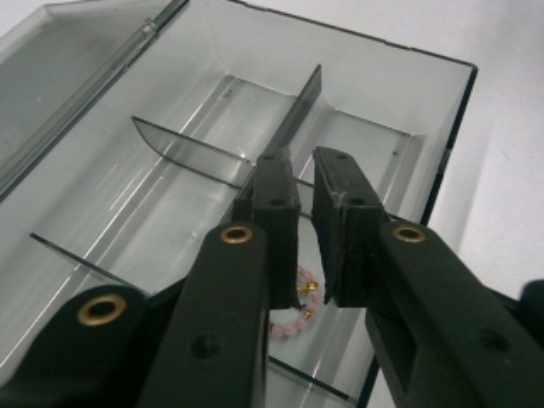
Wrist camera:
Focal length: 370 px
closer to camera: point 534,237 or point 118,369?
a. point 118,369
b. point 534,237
a

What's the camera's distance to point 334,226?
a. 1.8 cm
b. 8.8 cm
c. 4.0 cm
b

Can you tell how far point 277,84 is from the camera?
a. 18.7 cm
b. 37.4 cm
a

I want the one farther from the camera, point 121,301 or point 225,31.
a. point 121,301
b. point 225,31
b

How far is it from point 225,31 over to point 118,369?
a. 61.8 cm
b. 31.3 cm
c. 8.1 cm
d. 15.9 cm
d

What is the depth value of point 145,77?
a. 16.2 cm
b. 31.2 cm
a

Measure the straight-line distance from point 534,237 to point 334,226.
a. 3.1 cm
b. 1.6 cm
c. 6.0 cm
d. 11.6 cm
d

